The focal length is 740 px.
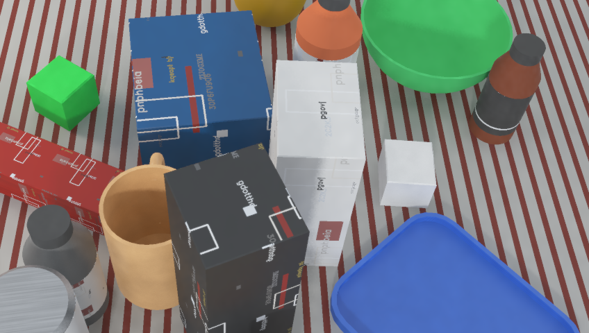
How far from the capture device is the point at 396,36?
843 millimetres

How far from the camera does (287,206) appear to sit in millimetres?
451

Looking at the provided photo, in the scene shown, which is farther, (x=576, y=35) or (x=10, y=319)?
(x=576, y=35)

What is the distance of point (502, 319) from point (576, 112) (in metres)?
0.276

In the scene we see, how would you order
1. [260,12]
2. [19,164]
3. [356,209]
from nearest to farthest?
[19,164]
[356,209]
[260,12]

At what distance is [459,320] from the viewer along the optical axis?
64.9cm

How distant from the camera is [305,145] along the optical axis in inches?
21.30

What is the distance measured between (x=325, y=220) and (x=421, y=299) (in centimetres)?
12.5

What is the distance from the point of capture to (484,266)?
2.238 feet

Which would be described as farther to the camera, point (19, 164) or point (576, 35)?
point (576, 35)

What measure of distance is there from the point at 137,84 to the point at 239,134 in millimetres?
100

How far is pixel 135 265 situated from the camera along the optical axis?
22.53 inches

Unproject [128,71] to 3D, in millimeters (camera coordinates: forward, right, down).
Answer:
(790, -177, -101)

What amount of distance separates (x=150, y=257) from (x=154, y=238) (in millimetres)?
113

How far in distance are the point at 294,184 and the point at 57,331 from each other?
198mm

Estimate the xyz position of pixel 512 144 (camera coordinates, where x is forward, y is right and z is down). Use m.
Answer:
(0.772, 0.227, -0.023)

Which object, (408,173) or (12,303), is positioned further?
(408,173)

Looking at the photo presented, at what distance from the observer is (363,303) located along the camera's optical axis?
65.1 centimetres

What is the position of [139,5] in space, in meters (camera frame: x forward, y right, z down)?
(0.850, -0.177, -0.185)

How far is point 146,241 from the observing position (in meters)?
0.669

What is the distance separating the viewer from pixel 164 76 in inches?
26.37

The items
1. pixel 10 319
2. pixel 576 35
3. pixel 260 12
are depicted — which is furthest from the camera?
pixel 576 35

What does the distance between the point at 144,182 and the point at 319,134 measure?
157mm
